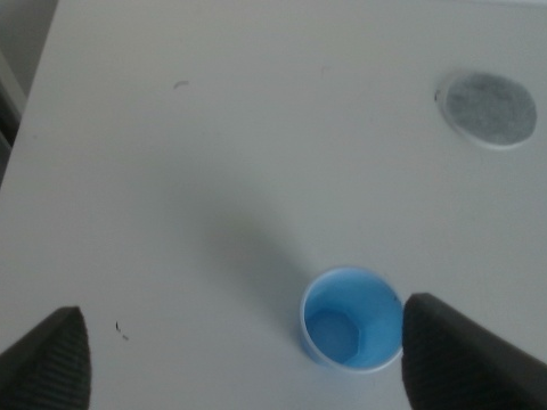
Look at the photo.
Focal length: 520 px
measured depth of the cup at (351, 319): 40.5 centimeters
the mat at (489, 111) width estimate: 9.1 centimeters
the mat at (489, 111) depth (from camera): 50.2 centimeters
